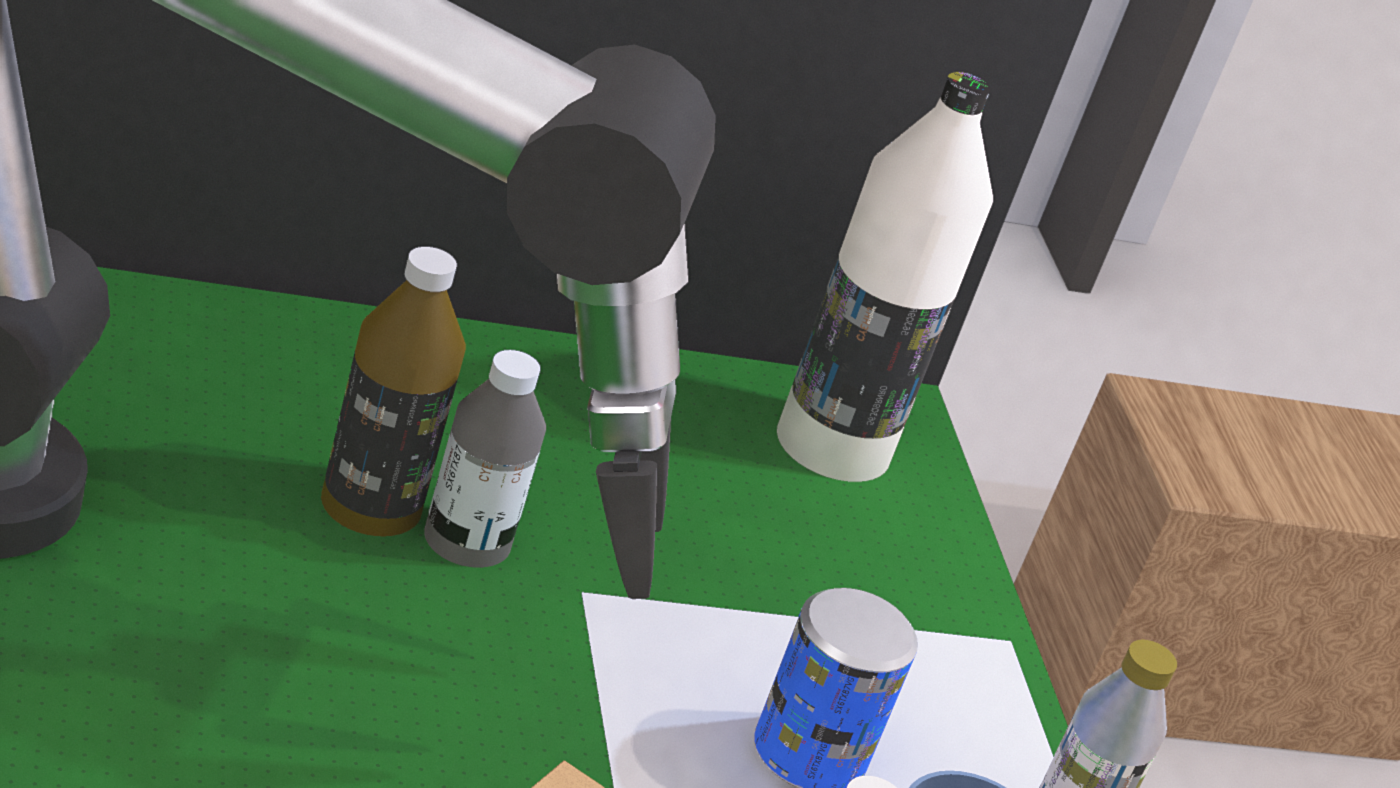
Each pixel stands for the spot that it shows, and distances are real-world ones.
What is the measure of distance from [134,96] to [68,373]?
0.322 metres

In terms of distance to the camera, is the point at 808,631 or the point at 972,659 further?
the point at 972,659

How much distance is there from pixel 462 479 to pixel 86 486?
9.40 inches

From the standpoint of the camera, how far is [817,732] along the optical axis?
1.502 meters

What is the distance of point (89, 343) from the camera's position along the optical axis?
149.6 centimetres

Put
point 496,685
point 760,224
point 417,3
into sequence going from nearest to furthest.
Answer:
point 417,3 < point 496,685 < point 760,224

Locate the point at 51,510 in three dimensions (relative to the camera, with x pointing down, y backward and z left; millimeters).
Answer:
(70, -1506, 392)

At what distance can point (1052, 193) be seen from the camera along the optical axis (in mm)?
4169

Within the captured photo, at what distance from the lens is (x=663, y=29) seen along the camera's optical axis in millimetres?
1763

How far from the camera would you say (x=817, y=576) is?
1.715 meters

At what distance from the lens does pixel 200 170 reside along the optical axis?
1774mm

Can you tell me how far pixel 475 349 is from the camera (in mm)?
1827

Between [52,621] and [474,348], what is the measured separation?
44.8 centimetres

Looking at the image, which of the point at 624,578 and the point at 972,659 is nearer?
the point at 624,578

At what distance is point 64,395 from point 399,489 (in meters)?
0.241

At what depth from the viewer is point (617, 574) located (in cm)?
165.7

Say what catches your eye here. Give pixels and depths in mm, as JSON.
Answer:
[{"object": "can", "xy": [835, 688], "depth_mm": 1482}]

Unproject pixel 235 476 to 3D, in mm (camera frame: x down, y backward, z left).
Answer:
(54, -1631, 305)
